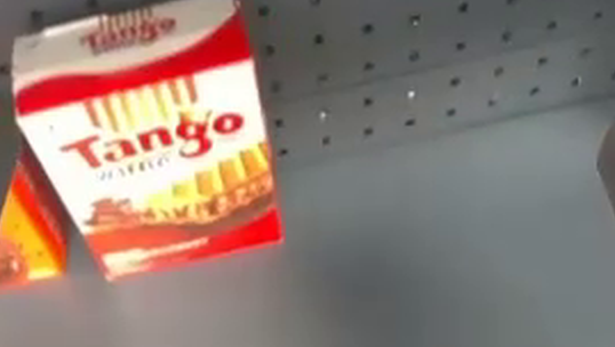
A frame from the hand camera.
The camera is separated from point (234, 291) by 0.40m.
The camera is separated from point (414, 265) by 0.40m.
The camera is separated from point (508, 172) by 0.44m.
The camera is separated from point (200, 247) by 0.41m.
